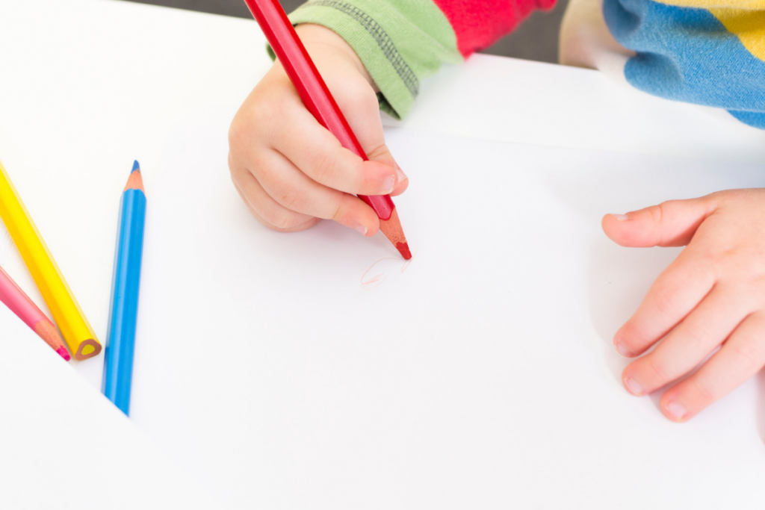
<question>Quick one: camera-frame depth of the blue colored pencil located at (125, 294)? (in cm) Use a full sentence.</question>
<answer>The distance between the lens and the blue colored pencil located at (125, 294) is 28.6 cm.</answer>
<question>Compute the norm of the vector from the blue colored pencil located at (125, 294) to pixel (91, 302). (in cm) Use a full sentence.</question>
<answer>distance from the blue colored pencil located at (125, 294) to pixel (91, 302) is roughly 1.8 cm</answer>
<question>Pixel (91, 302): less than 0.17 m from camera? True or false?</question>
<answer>False.</answer>
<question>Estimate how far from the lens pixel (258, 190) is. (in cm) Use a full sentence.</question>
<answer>The depth of pixel (258, 190) is 30.5 cm.</answer>
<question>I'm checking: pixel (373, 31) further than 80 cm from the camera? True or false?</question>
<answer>False.</answer>
